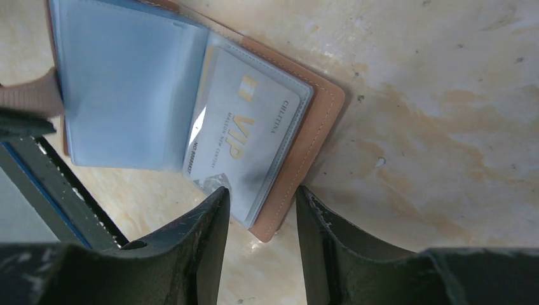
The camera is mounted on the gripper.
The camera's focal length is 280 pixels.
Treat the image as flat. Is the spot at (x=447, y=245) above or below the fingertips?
below
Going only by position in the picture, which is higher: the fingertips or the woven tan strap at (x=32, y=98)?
the woven tan strap at (x=32, y=98)
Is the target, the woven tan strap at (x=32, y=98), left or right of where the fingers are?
left
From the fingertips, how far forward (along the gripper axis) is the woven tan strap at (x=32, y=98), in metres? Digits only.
0.023
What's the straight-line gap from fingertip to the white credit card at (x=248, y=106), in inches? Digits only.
1.8
